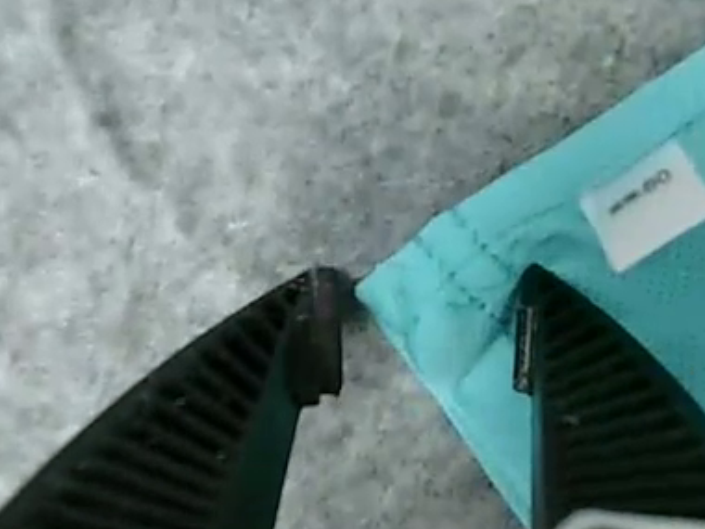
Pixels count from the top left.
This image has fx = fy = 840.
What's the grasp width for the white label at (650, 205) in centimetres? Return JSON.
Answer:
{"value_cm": 1.6}
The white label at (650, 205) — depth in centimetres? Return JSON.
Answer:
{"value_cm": 12.2}
